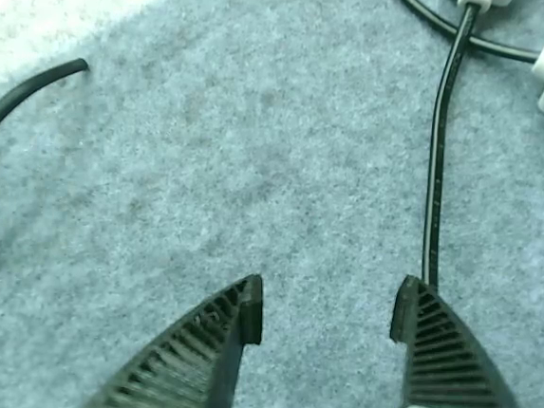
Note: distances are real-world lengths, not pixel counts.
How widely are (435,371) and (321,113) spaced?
4.18 inches

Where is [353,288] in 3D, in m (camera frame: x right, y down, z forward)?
(0.028, 0.030, 0.147)

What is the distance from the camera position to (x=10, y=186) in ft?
0.56

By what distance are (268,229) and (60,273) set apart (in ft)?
0.26

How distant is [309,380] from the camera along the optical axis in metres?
0.14

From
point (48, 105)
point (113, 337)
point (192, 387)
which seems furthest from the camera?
point (48, 105)

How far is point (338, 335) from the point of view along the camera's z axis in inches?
5.68

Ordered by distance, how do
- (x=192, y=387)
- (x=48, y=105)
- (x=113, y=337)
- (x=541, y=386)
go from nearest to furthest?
(x=192, y=387) < (x=541, y=386) < (x=113, y=337) < (x=48, y=105)

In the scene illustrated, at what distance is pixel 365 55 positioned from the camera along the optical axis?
169 millimetres

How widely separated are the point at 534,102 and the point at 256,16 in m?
0.11

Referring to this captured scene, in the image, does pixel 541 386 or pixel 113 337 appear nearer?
pixel 541 386

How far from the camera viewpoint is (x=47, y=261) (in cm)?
16.3

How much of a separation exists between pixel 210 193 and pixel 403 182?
7.2 centimetres

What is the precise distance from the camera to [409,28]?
6.70 inches

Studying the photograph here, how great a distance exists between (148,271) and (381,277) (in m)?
0.08

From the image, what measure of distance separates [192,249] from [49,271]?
5.3 cm

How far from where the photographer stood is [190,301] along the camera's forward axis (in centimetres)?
15.3

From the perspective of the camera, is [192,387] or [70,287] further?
[70,287]

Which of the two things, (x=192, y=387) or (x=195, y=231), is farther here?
(x=195, y=231)

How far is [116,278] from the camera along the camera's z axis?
0.16 m

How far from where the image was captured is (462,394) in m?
0.08

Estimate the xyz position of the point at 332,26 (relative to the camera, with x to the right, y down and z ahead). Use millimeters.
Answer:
(25, -72, 174)

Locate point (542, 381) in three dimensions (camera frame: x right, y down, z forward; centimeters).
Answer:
(8.7, 5.7, 13.3)
